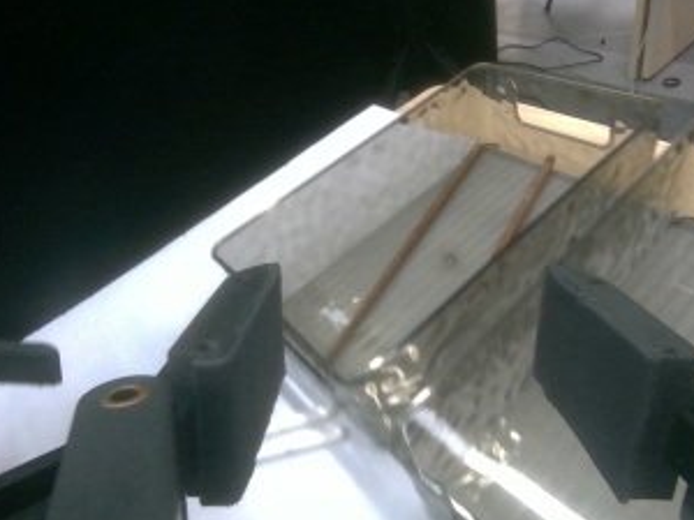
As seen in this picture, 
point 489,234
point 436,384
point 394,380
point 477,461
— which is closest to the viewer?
point 436,384

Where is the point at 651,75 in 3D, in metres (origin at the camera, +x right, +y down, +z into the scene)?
(0.976, -0.594, 1.574)

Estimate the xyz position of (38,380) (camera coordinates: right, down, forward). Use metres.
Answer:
(-0.175, 0.069, 0.290)

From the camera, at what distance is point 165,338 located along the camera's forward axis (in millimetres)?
394

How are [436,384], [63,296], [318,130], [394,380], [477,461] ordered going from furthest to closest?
[318,130]
[63,296]
[477,461]
[394,380]
[436,384]

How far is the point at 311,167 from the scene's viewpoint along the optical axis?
50.7cm

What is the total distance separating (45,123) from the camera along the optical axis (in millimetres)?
1078

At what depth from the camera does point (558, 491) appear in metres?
0.237

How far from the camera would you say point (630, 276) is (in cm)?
30.8

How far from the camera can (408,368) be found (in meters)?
0.234

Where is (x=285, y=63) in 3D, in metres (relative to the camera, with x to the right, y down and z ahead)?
(-0.166, -0.537, 1.386)

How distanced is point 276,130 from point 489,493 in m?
1.346

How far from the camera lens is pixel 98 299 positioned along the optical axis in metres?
0.455

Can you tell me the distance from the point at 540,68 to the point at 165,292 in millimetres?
1771

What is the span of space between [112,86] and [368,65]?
76.4 centimetres

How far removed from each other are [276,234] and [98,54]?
0.968 m

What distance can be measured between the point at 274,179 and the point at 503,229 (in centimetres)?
24.4

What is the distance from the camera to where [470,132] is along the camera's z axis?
17.11 inches

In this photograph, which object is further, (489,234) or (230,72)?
(230,72)

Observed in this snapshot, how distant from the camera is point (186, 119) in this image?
1281mm

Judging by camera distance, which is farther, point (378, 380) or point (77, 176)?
point (77, 176)

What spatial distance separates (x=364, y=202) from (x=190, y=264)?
17.0 cm

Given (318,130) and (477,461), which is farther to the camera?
(318,130)
